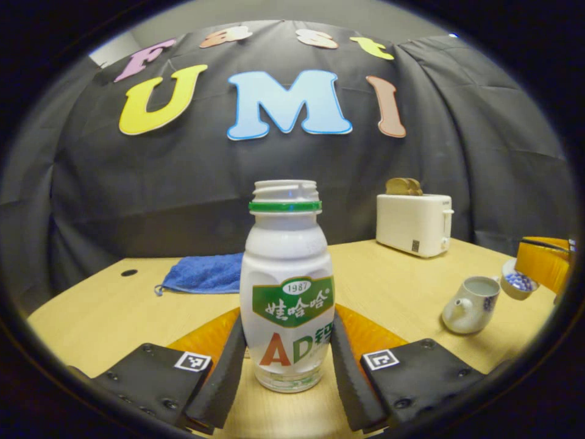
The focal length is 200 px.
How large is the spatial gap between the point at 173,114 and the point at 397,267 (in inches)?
32.68

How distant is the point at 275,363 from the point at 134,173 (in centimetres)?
72.3

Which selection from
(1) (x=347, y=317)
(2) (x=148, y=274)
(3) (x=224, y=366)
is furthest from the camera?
(2) (x=148, y=274)

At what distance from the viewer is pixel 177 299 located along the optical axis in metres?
0.30

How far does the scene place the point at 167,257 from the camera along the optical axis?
1.842 ft

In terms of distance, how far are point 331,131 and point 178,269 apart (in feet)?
1.94

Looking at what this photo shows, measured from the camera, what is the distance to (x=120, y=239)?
0.53 meters

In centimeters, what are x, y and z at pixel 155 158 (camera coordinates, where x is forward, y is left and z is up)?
(49.3, 44.8, 23.0)

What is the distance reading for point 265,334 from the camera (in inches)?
3.49

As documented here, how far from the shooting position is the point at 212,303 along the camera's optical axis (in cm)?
28.9

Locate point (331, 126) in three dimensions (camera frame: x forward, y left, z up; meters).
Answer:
(0.531, -0.122, 0.326)

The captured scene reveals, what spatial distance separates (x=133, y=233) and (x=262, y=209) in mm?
713

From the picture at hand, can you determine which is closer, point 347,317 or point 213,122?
point 347,317

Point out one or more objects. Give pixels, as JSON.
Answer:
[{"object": "teapot lid", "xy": [515, 283]}, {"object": "table", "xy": [94, 305]}]

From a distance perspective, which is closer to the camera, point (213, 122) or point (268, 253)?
point (268, 253)

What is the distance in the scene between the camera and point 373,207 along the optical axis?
1.970 ft

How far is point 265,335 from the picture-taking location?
89mm

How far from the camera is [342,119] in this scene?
20.88 inches
